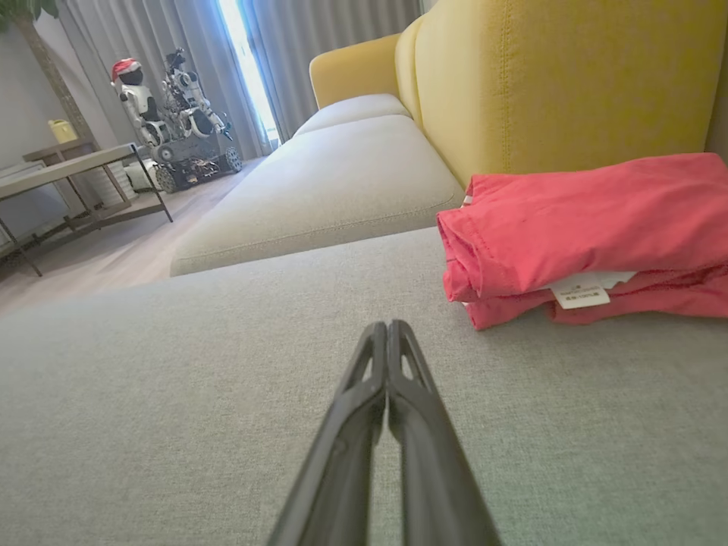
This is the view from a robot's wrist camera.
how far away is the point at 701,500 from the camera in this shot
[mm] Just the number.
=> 131
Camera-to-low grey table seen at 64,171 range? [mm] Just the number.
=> 1883
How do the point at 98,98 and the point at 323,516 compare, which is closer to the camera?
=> point at 323,516
